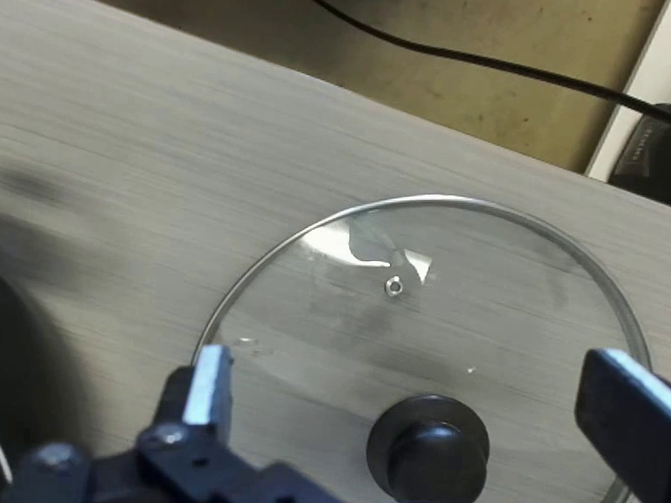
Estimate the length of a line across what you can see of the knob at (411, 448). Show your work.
True size ≈ 6.3 cm
Edges: (367, 444), (488, 455)
Apparent size = √((488 − 367)² + (455 − 444)²) = 121 px
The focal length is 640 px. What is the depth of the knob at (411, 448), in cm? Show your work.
Distance from the camera = focal length × true size / apparent size = 640 × 6.3 / 121 = 33.3 cm
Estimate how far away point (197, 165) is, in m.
0.32
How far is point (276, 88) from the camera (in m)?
0.31
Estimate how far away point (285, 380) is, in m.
0.34
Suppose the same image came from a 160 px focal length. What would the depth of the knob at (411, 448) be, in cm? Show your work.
Distance from the camera = focal length × true size / apparent size = 160 × 6.3 / 121 = 8.3 cm
